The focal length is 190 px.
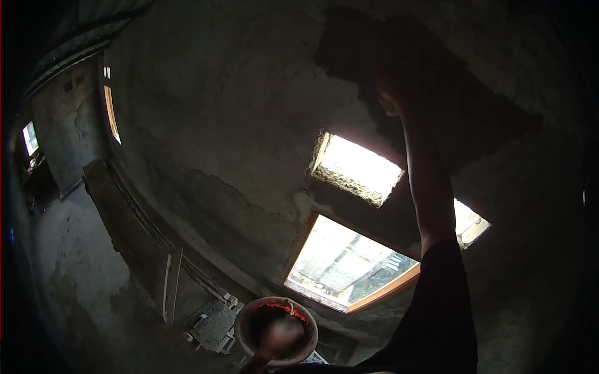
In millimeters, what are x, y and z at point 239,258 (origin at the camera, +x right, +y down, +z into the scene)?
(-610, 687, 1685)

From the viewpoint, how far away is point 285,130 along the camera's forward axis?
0.722m

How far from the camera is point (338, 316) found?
5.197ft

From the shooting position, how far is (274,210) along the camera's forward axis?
103.5 centimetres

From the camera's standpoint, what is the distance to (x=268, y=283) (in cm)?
178.0

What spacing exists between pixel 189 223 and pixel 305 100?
1.910 metres

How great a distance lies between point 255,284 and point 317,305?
82.6cm

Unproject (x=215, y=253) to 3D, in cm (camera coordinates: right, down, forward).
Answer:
(-99.0, 76.3, 193.8)

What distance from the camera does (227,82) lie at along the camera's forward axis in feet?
2.236

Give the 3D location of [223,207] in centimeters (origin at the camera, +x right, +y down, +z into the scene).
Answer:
(-55.5, 14.8, 126.4)

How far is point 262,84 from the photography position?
627 mm

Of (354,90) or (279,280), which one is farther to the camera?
(279,280)

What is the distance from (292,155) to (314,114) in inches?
8.21

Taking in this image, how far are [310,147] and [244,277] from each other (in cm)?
193.4

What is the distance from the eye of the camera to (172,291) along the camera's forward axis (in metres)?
0.809

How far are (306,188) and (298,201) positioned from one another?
10.1 centimetres

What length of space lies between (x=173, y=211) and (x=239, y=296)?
5.003 feet

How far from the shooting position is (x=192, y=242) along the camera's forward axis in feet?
7.266

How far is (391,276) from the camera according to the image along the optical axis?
1097 mm
